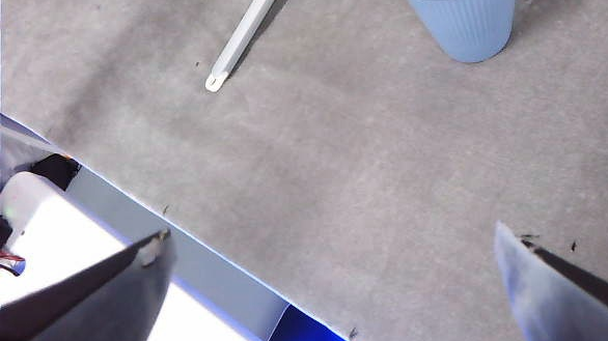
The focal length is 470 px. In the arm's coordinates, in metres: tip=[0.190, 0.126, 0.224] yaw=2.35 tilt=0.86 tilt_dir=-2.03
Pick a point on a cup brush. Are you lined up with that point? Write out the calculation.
Cup brush: pixel (265, 3)
Where the gripper would land if lowered vertically: (451, 316)
Error right in the picture: about -0.155 m
Error up in the picture: about 0.304 m
Picture right, in the arm's axes = (cos(yaw), sin(yaw)) = (cos(2.35), sin(2.35)) = (-0.703, 0.711)
Picture up, in the arm's axes = (-sin(yaw), cos(yaw)) = (-0.711, -0.703)
Move = error right * picture right + error up * picture up = -0.155 * (-0.703, 0.711) + 0.304 * (-0.711, -0.703) = (-0.107, -0.324) m
Target = tip + move = (0.190, 0.126) + (-0.107, -0.324) = (0.083, -0.198) m
Distance to move = sqrt((-0.107)^2 + (-0.324)^2) = 0.341 m
Lined up (within 0.02 m)? 0.341 >= 0.02, so no
